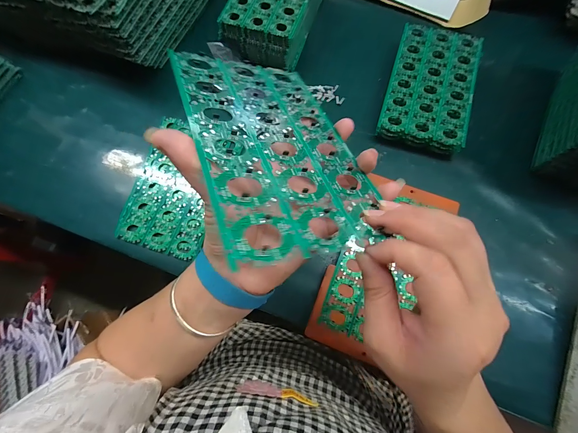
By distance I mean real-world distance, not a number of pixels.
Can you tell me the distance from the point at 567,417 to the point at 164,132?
0.49m

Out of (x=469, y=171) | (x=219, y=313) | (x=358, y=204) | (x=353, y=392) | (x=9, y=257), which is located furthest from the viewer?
(x=9, y=257)

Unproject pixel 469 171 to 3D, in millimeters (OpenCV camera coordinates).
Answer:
(265, -66, 391)

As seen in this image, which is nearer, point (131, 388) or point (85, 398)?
point (85, 398)

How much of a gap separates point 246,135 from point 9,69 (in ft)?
1.89

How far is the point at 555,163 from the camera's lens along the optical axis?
359 millimetres

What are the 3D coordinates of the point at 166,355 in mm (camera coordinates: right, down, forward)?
(-112, 128, 244)

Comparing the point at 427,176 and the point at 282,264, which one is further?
the point at 427,176

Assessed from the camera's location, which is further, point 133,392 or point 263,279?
point 133,392

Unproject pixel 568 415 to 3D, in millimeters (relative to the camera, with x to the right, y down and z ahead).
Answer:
(311, 221, 296)

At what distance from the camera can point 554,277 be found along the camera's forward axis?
1.117 ft

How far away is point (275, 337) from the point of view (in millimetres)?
366

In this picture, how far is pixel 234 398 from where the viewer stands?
21.3 centimetres

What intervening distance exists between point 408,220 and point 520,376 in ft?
1.05

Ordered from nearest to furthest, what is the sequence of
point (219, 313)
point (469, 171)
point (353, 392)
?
point (219, 313), point (353, 392), point (469, 171)

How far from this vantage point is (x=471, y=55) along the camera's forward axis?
0.41 meters

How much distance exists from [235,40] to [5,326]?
0.94 meters

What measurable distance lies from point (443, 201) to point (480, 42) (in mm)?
271

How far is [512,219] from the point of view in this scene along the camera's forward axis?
37.3 cm

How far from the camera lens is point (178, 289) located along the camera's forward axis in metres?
0.22

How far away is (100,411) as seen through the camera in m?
0.20

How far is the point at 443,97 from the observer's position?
1.290 ft

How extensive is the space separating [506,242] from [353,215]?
34.3 cm
